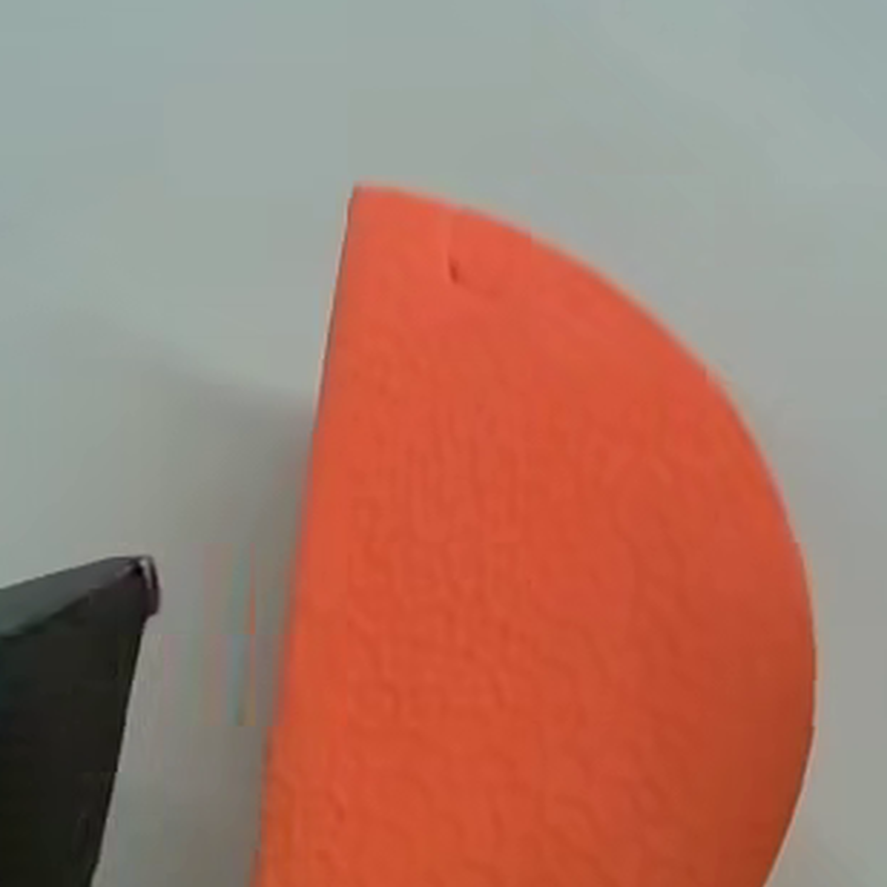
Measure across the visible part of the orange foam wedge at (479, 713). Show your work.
Real size ≈ 4.6 cm
Opposite edges: (282, 684), (804, 762)
Size in pixels = √((804 - 282)² + (762 - 684)²) = 528 px
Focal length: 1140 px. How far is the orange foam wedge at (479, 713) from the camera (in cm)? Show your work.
Depth = focal length × real size / size in pixels = 1140 × 4.6 / 528 = 9.9 cm
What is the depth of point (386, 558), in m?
0.100
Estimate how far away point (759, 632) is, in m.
0.104
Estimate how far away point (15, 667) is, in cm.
7.3
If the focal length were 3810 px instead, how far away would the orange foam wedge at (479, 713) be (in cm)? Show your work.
Depth = focal length × real size / size in pixels = 3810 × 4.6 / 528 = 33.2 cm
